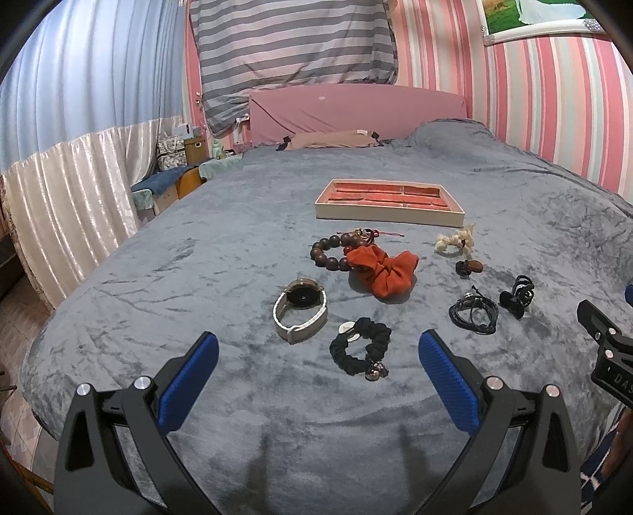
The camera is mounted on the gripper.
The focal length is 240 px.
1. How wide is the orange scrunchie seen at x=387, y=276 from the gripper's point of view? In cm, please. Round it. Answer in a sentence.
The estimated width of the orange scrunchie seen at x=387, y=276 is 8 cm.
2. Distance between the pink headboard seen at x=392, y=111 and the black scrunchie seen at x=379, y=333 please
In cm, please. Round it. Reply in plain English.
Straight-line distance, the pink headboard seen at x=392, y=111 to the black scrunchie seen at x=379, y=333: 211 cm.
3. Next, the distance between the orange scrunchie seen at x=387, y=276 and the white-strap watch seen at x=304, y=294. In cm, please. Round it. Answer in a sentence.
The estimated distance from the white-strap watch seen at x=304, y=294 to the orange scrunchie seen at x=387, y=276 is 11 cm.
4. Camera-wise, the pink headboard seen at x=392, y=111 or the white-strap watch, which is closer? Answer in a sentence.
Of the pink headboard seen at x=392, y=111 and the white-strap watch, the lower depth value goes to the white-strap watch.
